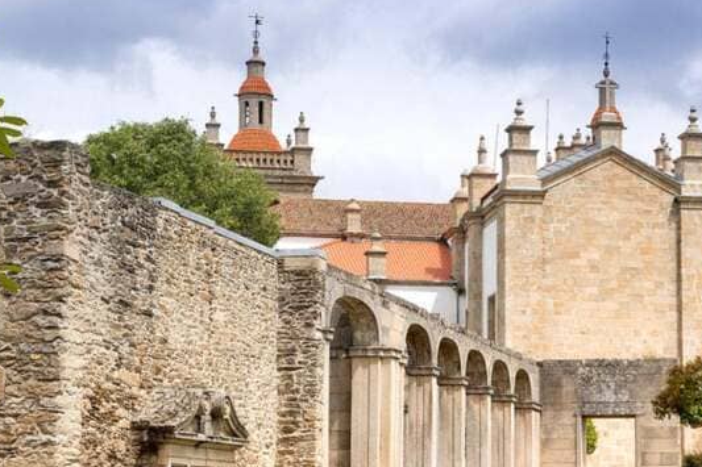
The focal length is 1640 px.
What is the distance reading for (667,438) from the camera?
31.4 metres

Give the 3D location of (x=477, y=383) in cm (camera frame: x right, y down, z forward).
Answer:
(233, 276, 3013)

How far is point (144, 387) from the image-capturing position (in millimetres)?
16187

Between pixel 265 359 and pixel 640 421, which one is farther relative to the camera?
pixel 640 421

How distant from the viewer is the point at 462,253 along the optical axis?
60.5 meters

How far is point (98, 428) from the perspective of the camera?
15.3 meters

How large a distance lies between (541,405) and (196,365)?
18.1m

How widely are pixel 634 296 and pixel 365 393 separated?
2749cm

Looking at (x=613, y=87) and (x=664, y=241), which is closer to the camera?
(x=664, y=241)

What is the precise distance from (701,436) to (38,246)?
33.9 meters

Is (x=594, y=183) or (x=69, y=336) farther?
(x=594, y=183)

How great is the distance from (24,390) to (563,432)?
2114 centimetres

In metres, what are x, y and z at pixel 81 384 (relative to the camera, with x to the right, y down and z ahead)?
(-2.45, 1.38, 14.90)

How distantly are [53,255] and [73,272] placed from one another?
0.24m

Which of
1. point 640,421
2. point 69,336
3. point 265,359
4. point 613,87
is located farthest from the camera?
point 613,87

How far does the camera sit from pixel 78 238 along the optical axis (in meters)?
14.9

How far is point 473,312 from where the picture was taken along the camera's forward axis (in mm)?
54205

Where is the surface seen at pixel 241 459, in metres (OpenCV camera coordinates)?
(-1.23, 2.54, 18.38)

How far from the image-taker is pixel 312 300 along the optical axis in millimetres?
19928

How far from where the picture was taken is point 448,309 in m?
60.8

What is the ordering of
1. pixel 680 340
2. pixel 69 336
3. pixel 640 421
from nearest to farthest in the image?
1. pixel 69 336
2. pixel 640 421
3. pixel 680 340

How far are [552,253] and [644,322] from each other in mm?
3411

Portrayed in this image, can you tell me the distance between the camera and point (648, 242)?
49.0 meters
